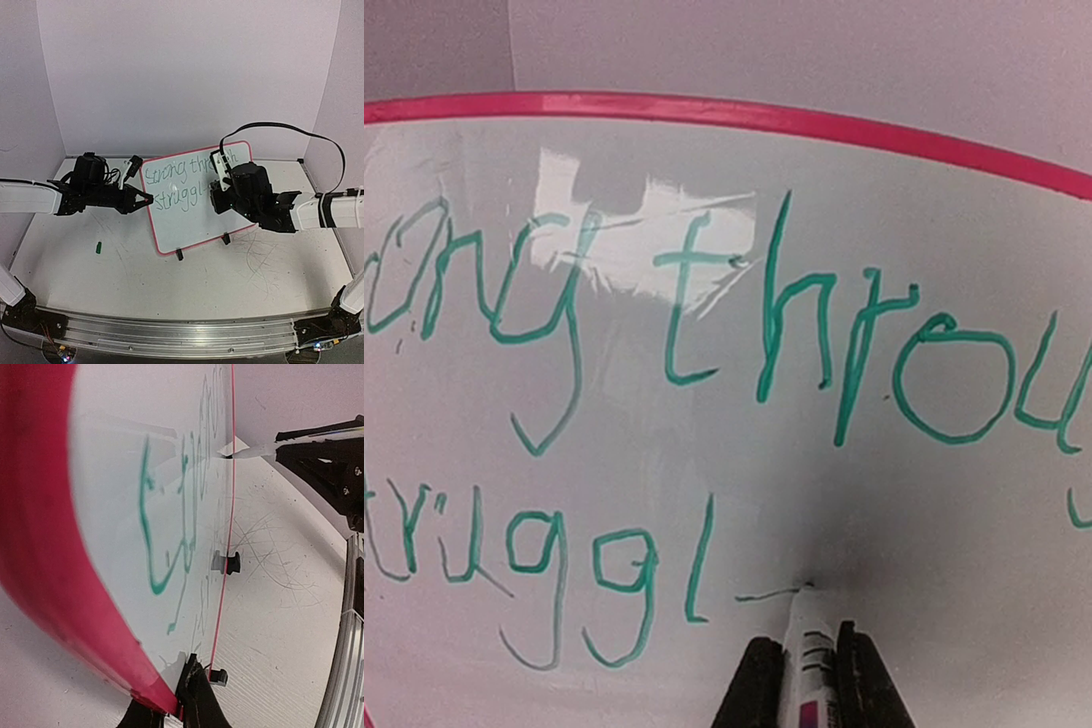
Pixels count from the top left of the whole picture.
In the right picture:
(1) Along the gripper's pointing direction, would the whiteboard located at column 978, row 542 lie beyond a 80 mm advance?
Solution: No.
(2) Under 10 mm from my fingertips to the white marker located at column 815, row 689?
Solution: No.
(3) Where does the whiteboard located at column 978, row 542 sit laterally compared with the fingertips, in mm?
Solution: It comes to 43 mm to the right.
